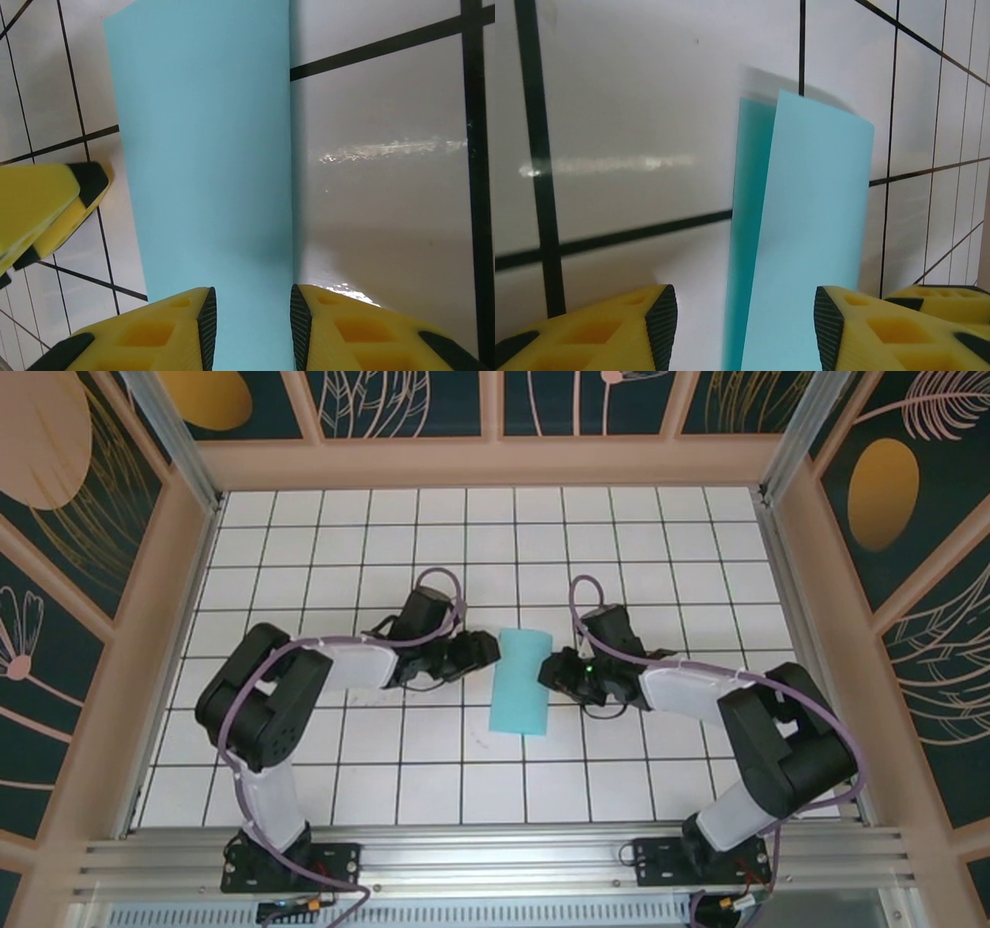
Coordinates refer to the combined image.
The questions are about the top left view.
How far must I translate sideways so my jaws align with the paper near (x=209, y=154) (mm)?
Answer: Close to 18 mm to the left.
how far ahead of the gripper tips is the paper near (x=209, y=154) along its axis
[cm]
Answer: Roughly 5 cm.
